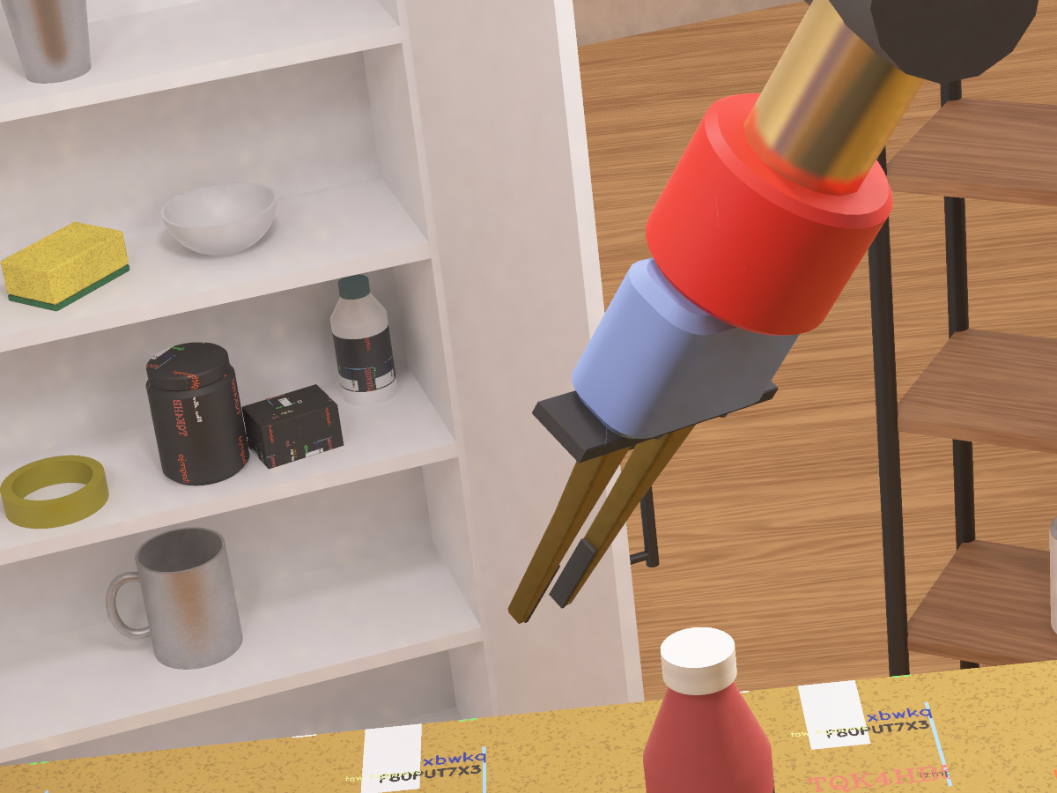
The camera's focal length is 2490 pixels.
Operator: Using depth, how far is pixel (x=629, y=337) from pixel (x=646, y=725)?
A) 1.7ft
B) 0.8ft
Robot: A
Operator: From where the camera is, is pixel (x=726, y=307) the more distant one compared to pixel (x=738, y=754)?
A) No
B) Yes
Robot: A
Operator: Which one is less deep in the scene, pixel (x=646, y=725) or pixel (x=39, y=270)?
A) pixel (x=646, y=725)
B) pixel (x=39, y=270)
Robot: A
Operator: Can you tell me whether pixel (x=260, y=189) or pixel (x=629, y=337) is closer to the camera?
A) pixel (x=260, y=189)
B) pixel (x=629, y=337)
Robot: B
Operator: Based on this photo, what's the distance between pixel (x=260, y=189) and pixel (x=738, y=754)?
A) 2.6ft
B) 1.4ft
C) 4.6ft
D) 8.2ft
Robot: C
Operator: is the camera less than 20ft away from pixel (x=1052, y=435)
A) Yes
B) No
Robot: A
